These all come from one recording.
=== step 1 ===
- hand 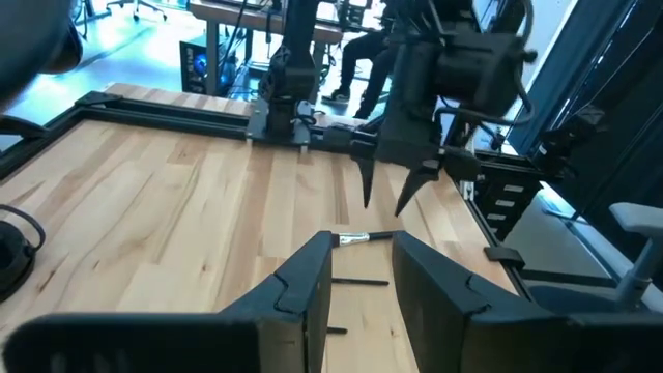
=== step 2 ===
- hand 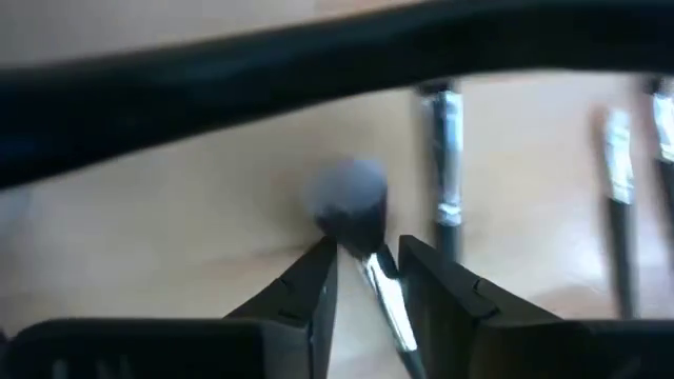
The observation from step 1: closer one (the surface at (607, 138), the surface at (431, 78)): The surface at (431, 78).
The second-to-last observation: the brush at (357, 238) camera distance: 0.50 meters.
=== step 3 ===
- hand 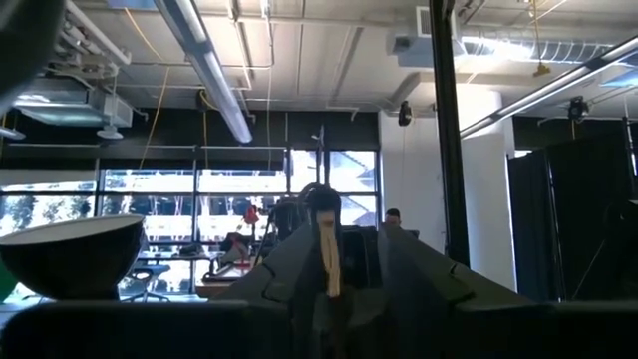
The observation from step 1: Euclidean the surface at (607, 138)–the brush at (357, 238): 2.36 meters.
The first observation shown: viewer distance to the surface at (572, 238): 2.09 meters.
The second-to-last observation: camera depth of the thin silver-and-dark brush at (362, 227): 0.12 meters.
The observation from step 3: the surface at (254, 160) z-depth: 4.19 meters.
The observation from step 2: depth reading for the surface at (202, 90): 0.09 meters.
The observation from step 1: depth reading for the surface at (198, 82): 2.18 meters.
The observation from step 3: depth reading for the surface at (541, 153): 2.47 meters.
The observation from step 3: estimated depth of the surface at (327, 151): 4.25 meters.
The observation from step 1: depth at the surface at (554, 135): 0.72 meters.
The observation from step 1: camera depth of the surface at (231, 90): 2.24 meters.
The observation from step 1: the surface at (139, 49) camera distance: 3.02 meters.
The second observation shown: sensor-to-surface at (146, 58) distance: 0.09 meters.
